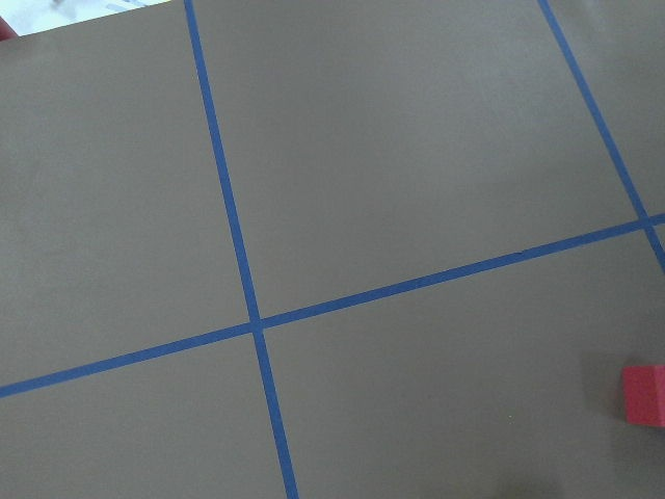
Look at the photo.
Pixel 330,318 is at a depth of 468 millimetres.
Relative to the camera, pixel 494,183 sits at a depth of 500 millimetres.
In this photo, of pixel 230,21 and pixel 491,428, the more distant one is pixel 230,21.
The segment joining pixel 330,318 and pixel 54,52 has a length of 446 millimetres.
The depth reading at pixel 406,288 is 474 millimetres.
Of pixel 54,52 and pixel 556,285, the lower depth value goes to pixel 556,285.
